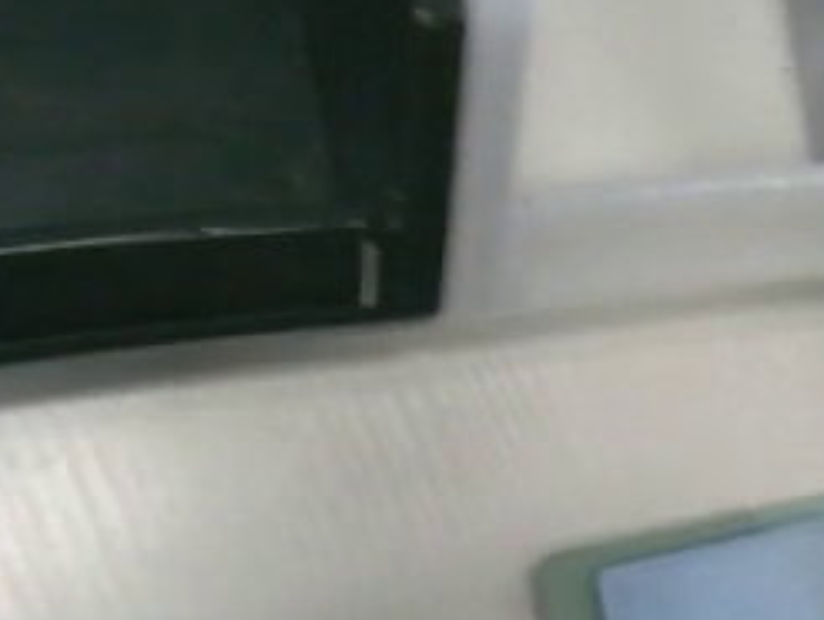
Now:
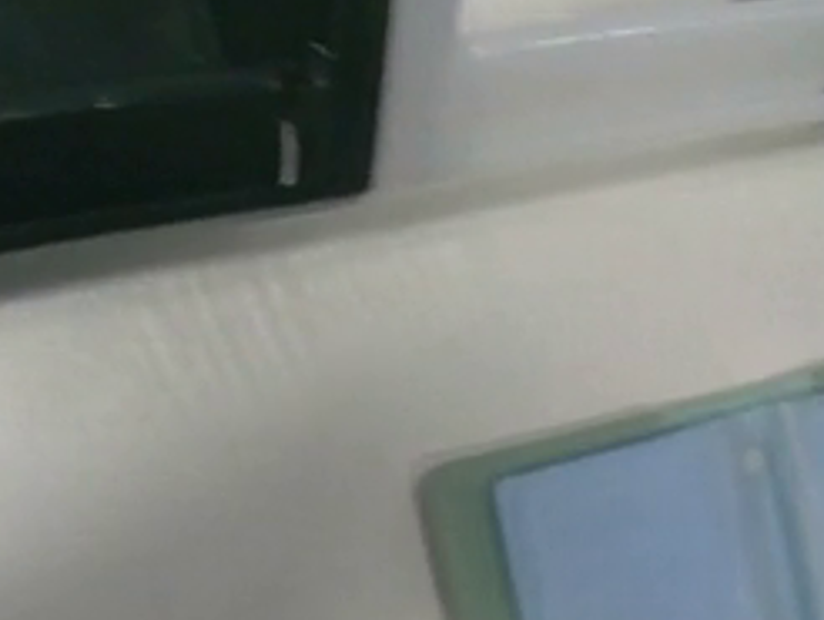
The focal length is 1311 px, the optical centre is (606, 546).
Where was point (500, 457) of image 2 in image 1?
[606, 549]
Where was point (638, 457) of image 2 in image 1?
[733, 554]
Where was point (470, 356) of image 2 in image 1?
[580, 460]
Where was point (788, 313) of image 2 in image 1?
out of view
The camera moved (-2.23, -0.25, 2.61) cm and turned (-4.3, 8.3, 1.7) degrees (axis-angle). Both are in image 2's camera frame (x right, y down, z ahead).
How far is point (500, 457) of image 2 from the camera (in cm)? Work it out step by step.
Match in image 1: (606, 549)
Lens distortion: small
With the camera's turn undone = (606, 549) rotated by (4.3, -8.3, -1.7) degrees = (413, 453)
Parallax in x = 413 - 500 = -87 px
Pixels from centre = 413 - 606 = -193 px
Depth = (focal length · move right - pixels from centre · move ahead) / parallax = (1311 · (-2.23) - (-193) · 2.61) / (-87) = (-2923.53 - (-503.73)) / (-87) = -2419.8 / (-87) = 27.8 cm
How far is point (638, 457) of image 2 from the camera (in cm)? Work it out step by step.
Match in image 1: (733, 554)
Lens distortion: small
With the camera's turn undone = (733, 554) rotated by (4.3, -8.3, -1.7) degrees = (541, 455)
Parallax in x = 541 - 638 = -97 px
Pixels from centre = 541 - 606 = -65 px
Depth = (focal length · move right - pixels from centre · move ahead) / parallax = (1311 · (-2.23) - (-65) · 2.61) / (-97) = (-2923.53 - (-169.65)) / (-97) = -2753.88 / (-97) = 28.4 cm
